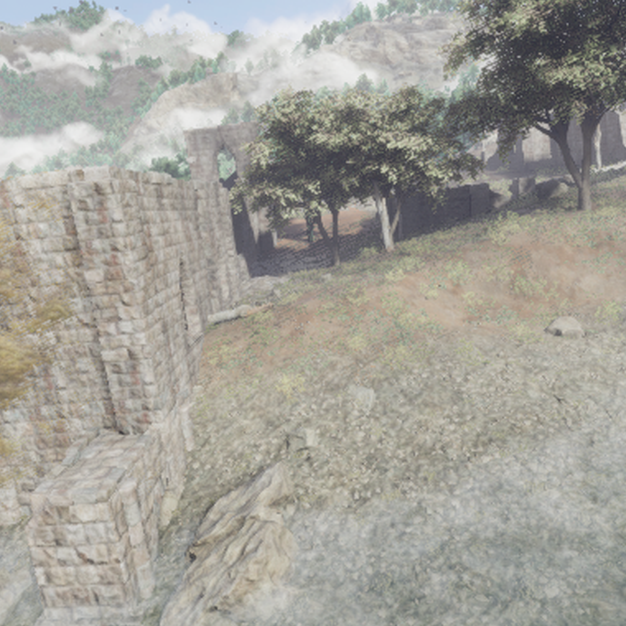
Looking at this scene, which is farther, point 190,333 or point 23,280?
point 190,333

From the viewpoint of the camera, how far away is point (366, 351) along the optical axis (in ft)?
62.5

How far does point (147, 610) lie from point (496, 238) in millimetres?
20151

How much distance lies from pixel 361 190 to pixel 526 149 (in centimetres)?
3946

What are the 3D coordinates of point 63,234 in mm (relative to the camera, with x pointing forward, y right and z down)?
(13443, -6558, -2055)

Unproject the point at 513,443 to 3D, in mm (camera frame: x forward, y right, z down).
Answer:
(14711, 5411, 3563)

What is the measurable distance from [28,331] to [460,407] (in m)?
12.6

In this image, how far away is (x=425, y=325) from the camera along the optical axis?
20.3 m

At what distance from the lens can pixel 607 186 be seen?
101 feet

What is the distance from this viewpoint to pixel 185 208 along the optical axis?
20.5m

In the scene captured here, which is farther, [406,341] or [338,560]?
[406,341]

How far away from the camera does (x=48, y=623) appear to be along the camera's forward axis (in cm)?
1144

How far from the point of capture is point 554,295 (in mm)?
22271

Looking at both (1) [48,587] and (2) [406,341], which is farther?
(2) [406,341]

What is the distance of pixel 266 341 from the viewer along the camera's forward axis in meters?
19.7

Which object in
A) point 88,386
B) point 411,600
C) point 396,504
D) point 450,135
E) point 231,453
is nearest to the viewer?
point 411,600

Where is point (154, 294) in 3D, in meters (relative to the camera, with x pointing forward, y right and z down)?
(14.60, -4.50, -0.54)

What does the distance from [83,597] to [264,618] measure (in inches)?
162

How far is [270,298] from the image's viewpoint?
2531cm

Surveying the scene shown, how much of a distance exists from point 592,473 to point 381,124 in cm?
1900

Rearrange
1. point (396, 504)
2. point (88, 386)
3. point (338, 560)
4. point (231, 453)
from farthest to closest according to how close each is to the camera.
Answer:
point (231, 453)
point (88, 386)
point (396, 504)
point (338, 560)

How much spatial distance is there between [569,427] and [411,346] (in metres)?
5.74
